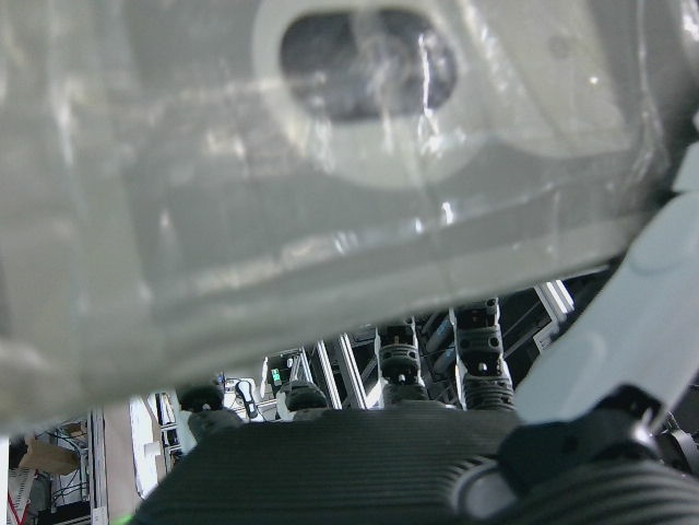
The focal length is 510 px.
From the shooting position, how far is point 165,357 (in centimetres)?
18.5

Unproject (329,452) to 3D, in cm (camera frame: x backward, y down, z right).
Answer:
(-13.6, 5.0, -0.6)

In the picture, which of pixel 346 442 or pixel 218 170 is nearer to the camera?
pixel 346 442

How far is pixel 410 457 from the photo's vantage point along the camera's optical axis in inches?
5.13

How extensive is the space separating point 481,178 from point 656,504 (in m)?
0.11

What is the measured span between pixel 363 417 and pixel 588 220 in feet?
0.34

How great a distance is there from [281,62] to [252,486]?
0.14 meters

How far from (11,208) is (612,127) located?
0.25m

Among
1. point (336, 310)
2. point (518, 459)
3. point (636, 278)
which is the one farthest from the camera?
point (336, 310)

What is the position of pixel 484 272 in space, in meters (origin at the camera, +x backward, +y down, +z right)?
(-0.169, 0.002, 0.044)

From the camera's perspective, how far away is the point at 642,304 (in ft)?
0.43

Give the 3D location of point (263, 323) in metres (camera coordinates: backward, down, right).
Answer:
(-0.157, 0.018, -0.027)

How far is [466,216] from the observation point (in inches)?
6.78

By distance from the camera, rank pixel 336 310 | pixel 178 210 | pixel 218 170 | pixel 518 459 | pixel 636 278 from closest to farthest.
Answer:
pixel 518 459
pixel 636 278
pixel 336 310
pixel 218 170
pixel 178 210

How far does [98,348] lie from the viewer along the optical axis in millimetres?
216

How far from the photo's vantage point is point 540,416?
127 millimetres

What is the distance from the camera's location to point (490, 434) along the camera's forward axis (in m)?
0.14

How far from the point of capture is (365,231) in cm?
16.7

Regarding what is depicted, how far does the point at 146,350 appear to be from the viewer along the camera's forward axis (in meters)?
0.21

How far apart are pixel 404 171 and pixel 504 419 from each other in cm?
8.6

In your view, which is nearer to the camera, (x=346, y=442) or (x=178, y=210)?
(x=346, y=442)

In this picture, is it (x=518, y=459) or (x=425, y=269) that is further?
(x=425, y=269)

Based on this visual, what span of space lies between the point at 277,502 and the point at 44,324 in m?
0.15
